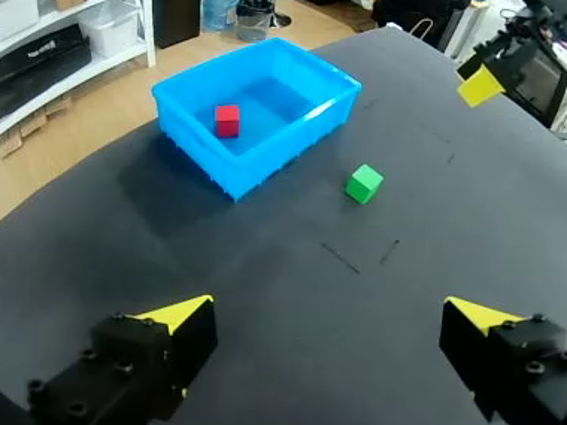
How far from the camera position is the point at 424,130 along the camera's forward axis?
18.48 inches

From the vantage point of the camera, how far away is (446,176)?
416 mm

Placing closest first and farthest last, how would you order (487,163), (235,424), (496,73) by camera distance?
(496,73)
(235,424)
(487,163)

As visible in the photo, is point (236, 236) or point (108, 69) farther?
point (108, 69)

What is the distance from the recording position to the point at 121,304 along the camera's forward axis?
0.268 meters

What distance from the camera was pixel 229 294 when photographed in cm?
29.1

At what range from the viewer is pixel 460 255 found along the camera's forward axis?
0.342m

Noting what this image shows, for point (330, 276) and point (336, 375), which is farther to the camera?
point (330, 276)

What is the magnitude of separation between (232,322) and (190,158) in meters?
0.204

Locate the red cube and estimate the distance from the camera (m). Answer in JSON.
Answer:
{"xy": [227, 120], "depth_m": 0.370}

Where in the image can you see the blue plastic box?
(269,160)

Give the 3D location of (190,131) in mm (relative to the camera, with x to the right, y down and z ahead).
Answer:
(-104, -86, 328)

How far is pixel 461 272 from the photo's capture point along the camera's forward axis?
1.081 ft

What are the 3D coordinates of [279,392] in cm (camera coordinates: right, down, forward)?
(-0.8, 15.9, 24.5)

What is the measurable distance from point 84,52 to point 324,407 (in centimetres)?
182.1

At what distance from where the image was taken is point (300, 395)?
9.64 inches

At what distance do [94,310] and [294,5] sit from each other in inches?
113.00

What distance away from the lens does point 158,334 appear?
7.8 cm

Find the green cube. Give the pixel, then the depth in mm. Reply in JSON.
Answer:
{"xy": [363, 184], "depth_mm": 349}

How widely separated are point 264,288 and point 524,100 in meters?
1.535
